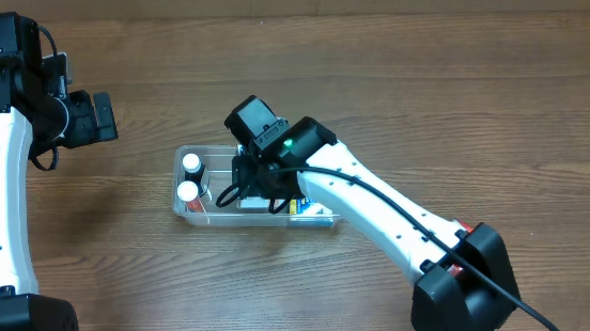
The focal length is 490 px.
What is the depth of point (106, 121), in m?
0.660
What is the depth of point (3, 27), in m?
0.528
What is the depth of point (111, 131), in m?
0.658
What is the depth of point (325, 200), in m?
0.548
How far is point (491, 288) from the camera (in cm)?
47.6
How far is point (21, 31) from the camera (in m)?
0.550
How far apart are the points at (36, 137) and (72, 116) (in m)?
0.056
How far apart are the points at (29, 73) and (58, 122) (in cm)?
10.9
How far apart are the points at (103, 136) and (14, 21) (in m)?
0.179
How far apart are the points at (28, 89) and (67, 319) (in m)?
0.232
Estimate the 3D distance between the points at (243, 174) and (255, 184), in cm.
2.4
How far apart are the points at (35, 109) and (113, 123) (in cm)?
15.3
